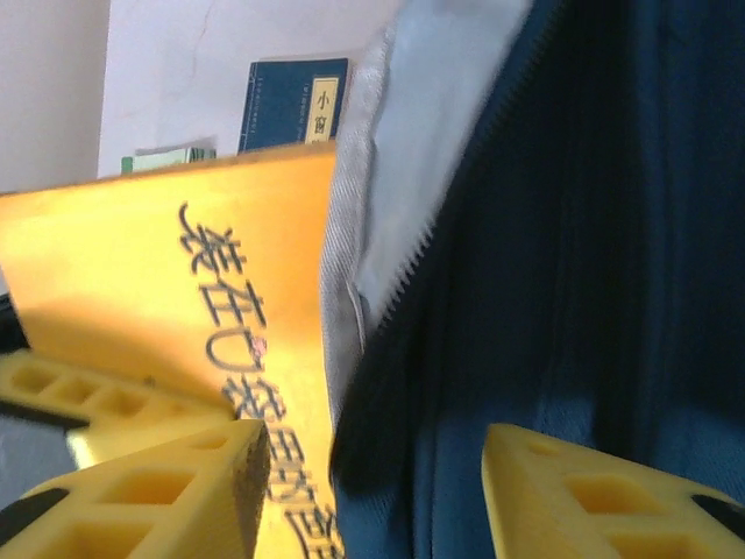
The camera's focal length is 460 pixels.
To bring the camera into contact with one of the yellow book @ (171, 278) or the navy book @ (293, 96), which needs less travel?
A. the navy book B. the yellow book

B

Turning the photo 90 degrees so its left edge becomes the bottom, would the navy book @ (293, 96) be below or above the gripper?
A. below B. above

A

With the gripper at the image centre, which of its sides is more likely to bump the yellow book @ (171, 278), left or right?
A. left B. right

A

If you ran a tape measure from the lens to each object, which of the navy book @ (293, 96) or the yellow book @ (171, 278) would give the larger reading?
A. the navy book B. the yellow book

A

